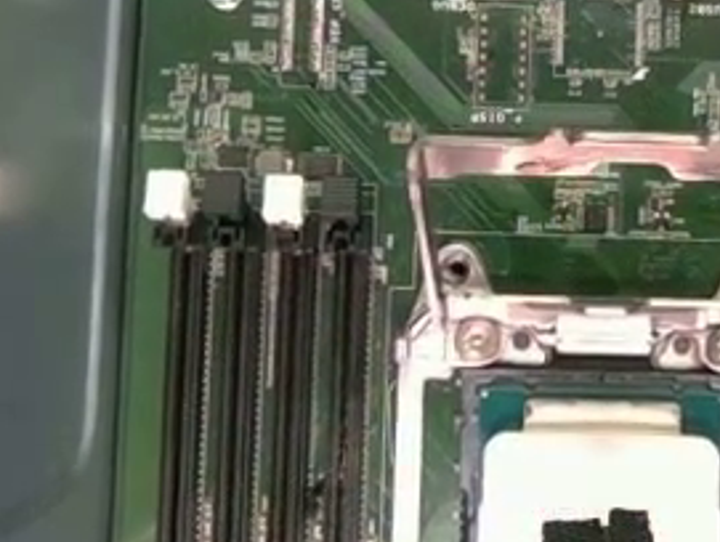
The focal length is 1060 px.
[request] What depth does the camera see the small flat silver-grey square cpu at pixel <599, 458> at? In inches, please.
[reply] Its depth is about 7 inches.
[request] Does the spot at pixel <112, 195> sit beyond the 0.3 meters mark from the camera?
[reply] No.
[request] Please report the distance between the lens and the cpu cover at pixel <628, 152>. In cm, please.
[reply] Roughly 19 centimeters.
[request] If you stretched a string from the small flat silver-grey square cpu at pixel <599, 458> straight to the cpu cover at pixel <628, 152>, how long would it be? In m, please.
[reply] I get 0.06 meters.
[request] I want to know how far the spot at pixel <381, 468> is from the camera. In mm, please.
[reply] 203 millimeters.
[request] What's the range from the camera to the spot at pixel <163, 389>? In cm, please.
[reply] About 21 centimeters from the camera.
